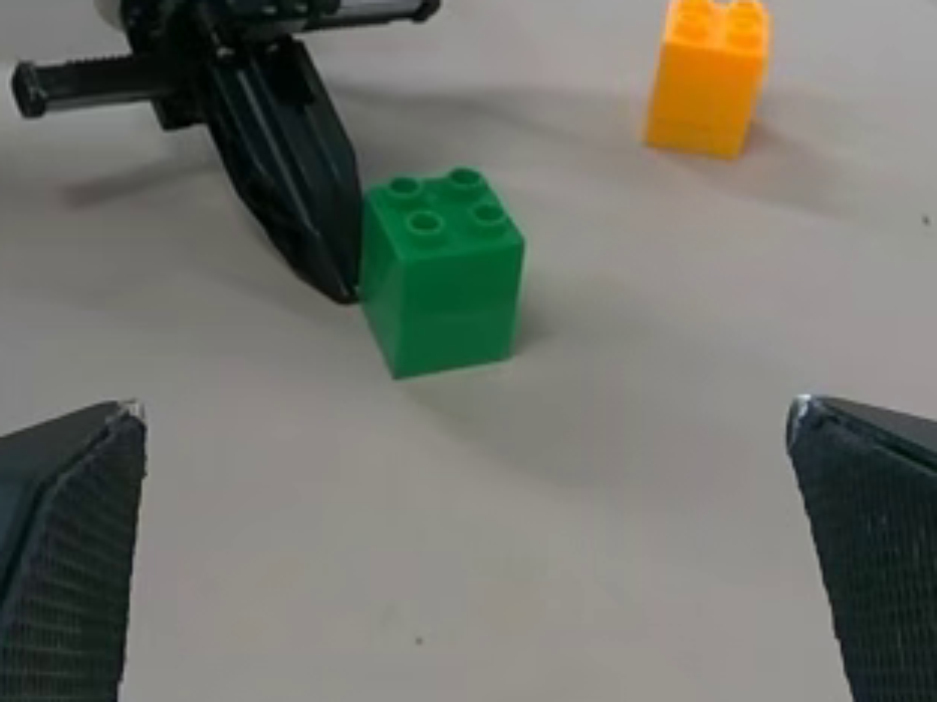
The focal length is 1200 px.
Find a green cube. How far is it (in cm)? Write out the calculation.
Location: (447, 275)
Opposite edges: (427, 175), (456, 368)
Size in the image = sqrt((456 - 427)^2 + (368 - 175)^2) = 195 px
Real size: about 4.8 cm
Depth = focal length * real size / size in the image = 1200 * 4.8 / 195 = 29.5 cm
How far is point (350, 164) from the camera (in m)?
0.323
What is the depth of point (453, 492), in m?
0.261
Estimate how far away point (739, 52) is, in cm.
34.9
